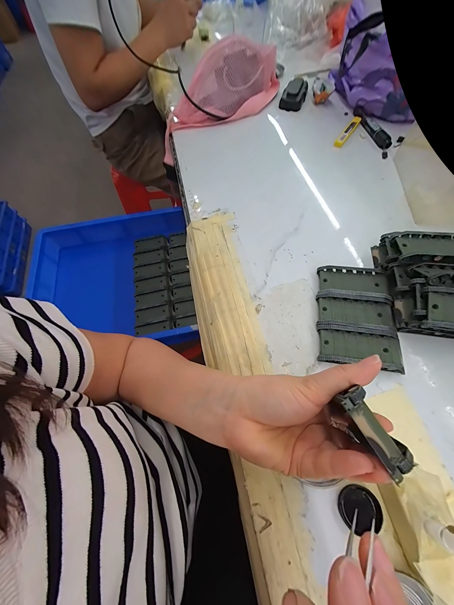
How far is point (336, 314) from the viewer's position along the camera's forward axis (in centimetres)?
27.3

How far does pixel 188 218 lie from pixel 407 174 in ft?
1.297

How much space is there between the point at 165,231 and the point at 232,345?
514 mm

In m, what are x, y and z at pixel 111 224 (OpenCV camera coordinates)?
(-0.320, -0.216, 0.603)

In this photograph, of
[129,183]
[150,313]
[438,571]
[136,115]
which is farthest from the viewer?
[129,183]

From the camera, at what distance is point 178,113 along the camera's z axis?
1.552ft

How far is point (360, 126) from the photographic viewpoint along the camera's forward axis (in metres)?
0.462

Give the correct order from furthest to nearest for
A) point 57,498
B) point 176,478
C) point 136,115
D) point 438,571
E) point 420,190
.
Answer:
point 136,115
point 420,190
point 176,478
point 438,571
point 57,498

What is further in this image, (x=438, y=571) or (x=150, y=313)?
(x=150, y=313)

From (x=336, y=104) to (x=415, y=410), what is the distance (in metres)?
0.646

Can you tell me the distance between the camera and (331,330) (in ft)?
0.871

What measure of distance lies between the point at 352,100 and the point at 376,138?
0.136 meters

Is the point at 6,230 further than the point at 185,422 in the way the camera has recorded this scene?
Yes

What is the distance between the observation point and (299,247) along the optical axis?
33.6 cm

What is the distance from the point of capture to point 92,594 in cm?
13.7

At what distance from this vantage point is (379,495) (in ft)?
0.662

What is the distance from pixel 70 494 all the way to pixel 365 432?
0.621 ft

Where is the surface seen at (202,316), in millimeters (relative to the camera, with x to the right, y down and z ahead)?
(-33, 19, 296)

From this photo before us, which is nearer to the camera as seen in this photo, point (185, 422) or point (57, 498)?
point (57, 498)

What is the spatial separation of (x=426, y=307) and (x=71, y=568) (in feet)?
1.210

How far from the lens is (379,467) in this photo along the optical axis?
0.118 metres

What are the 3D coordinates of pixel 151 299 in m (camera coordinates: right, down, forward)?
(-0.194, -0.008, 0.560)

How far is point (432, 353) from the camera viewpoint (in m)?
0.261
